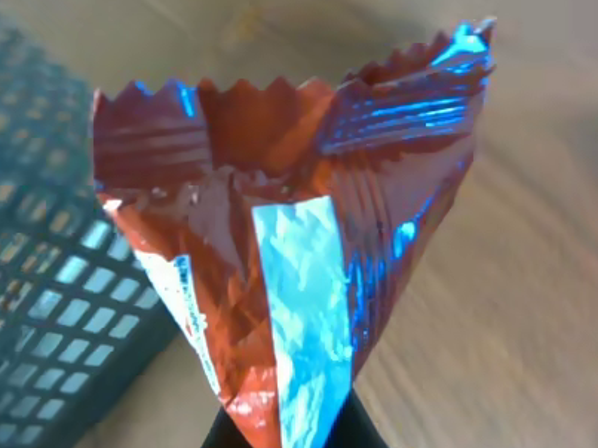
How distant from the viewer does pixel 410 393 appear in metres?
0.25

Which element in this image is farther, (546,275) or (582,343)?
(546,275)

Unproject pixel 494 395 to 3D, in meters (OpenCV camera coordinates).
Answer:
(0.090, 0.079, 0.227)

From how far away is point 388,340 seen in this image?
278 millimetres

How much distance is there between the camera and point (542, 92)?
27.8 cm

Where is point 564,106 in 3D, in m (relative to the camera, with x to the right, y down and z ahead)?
(0.144, -0.064, 0.265)

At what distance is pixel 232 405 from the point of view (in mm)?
65

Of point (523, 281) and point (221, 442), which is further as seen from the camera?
point (523, 281)

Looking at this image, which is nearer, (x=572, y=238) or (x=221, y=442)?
(x=221, y=442)

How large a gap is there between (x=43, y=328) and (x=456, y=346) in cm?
29.1

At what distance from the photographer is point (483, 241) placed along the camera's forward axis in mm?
264

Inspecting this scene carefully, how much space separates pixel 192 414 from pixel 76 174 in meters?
0.20

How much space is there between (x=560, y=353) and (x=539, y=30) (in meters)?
0.20

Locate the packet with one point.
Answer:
(284, 215)

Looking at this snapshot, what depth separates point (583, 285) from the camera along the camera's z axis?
22.1cm

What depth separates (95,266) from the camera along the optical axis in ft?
1.13

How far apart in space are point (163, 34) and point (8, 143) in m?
0.40

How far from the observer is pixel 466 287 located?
25.9 cm
